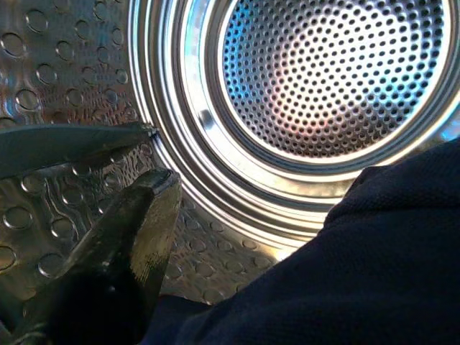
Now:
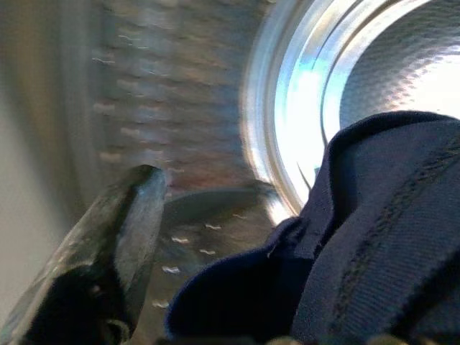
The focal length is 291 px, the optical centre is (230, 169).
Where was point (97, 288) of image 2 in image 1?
on the gripper
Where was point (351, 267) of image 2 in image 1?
on the gripper
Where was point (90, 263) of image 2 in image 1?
on the gripper
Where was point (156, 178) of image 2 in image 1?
on the gripper
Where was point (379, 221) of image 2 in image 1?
on the gripper
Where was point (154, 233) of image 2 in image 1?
on the gripper
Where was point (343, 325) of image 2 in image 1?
on the gripper
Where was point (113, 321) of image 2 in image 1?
on the gripper
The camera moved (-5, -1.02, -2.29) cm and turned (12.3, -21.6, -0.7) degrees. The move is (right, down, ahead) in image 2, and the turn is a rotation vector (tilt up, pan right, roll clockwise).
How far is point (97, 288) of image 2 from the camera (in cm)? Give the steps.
Same point in image 1: it moves with the camera, so can't triangulate
Depth by eye ≈ 6.1 cm
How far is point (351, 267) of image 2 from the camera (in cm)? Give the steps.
Same point in image 1: it moves with the camera, so can't triangulate
Depth by eye ≈ 6.0 cm
